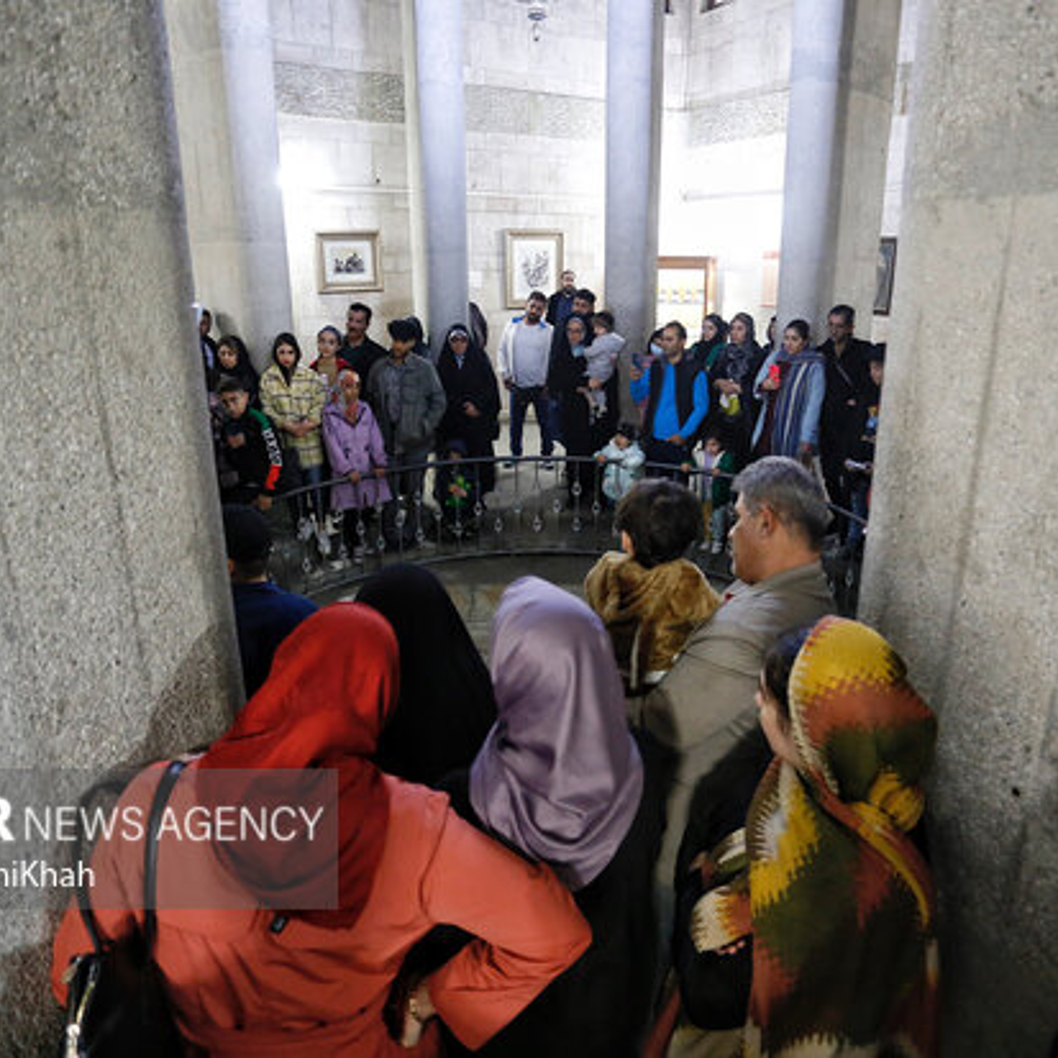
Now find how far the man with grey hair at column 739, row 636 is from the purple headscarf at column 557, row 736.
56cm.
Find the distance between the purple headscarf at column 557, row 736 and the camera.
191cm.
